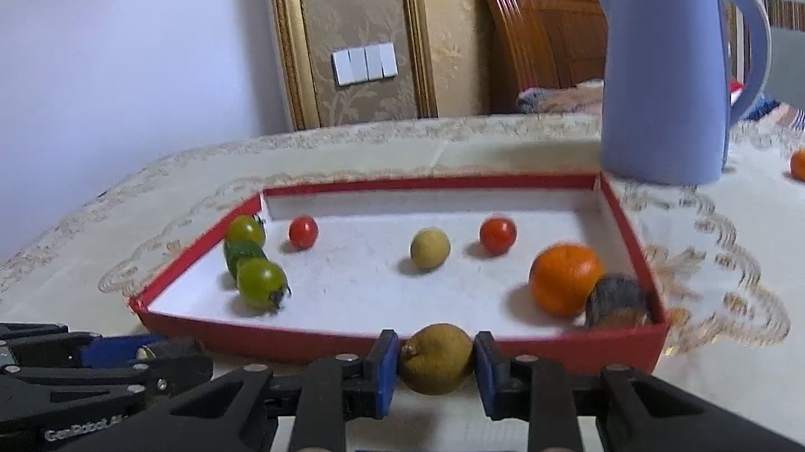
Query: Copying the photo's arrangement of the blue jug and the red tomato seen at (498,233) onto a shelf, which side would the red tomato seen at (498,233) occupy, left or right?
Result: Left
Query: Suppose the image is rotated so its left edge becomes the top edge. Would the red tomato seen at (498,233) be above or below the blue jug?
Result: Above
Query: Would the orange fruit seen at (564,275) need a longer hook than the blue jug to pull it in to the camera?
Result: No
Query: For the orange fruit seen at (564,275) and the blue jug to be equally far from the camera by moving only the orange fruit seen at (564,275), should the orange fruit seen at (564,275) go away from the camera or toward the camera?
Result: Away from the camera
